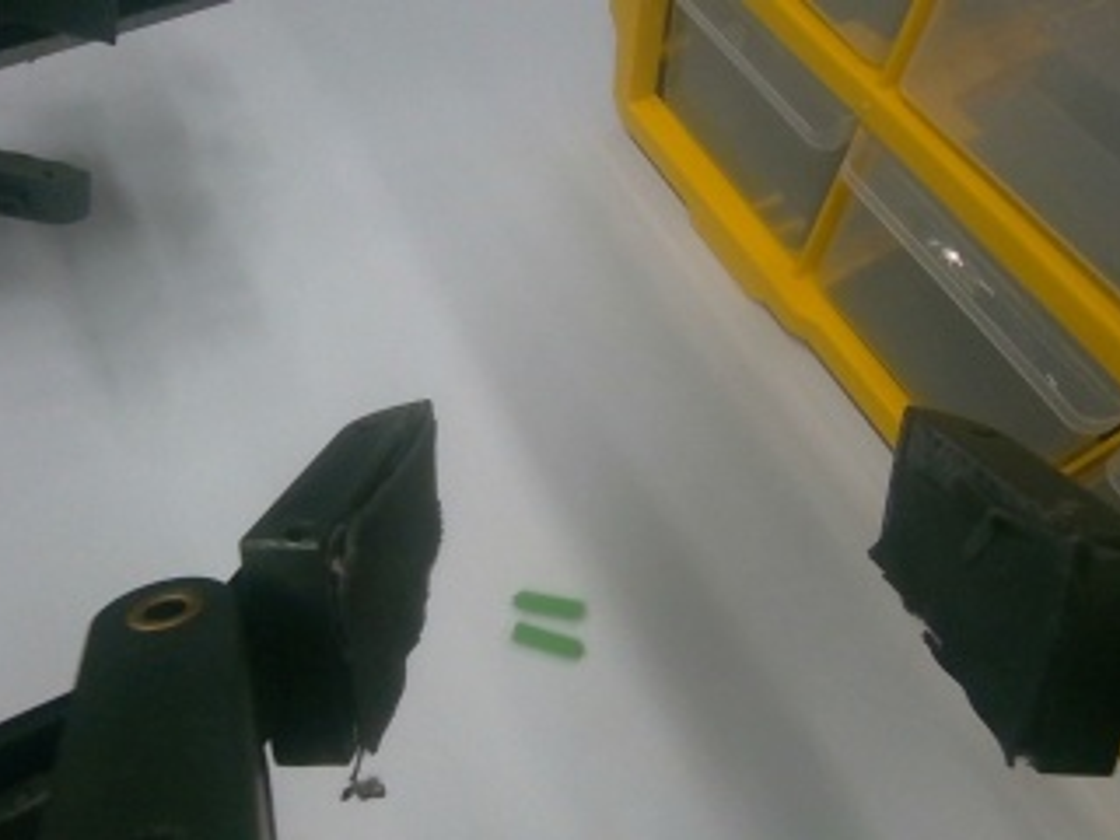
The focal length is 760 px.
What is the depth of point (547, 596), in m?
0.28
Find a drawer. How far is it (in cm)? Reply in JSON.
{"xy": [1023, 358], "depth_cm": 21.9}
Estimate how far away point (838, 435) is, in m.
0.31
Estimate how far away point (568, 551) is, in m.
0.29
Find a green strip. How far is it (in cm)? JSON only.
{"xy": [530, 635], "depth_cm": 27.3}
